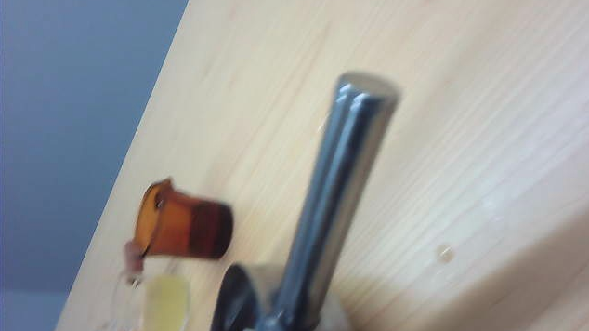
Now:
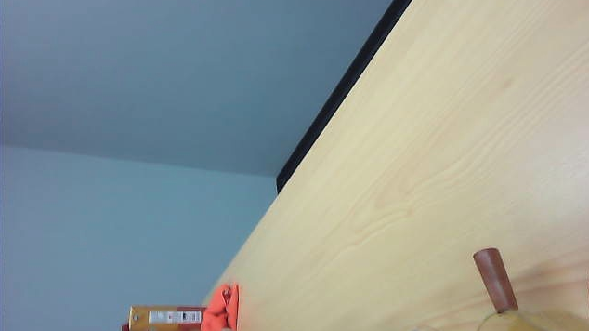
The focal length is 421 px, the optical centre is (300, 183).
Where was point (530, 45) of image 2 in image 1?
[183, 112]
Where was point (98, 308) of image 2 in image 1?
out of view
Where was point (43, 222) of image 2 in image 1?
out of view
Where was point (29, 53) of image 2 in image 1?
out of view
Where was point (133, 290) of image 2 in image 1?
out of view
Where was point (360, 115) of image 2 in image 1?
[123, 185]
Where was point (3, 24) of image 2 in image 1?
out of view
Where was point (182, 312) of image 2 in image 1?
out of view
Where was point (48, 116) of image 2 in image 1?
out of view
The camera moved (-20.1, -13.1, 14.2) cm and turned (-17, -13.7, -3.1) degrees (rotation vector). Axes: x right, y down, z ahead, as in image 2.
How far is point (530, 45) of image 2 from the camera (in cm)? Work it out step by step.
Match in image 1: (183, 112)
Lens distortion: small
With the camera's turn undone = (183, 112) rotated by (17, 13.7, 3.1) degrees = (289, -27)
Disparity in x = 289 − 530 = -241 px
Pixels from centre = 289 − 300 = -11 px
Depth = (focal length × move right − pixels from centre × move ahead) / disparity = (421 × (-20.1) − (-11) × 14.2) / (-241) = (-8462.1 − (-156.2)) / (-241) = -8305.9 / (-241) = 34.5 cm
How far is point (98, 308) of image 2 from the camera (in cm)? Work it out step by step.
Match in image 1: out of view, so can't triangulate
Depth by eye ≈ 187.3 cm
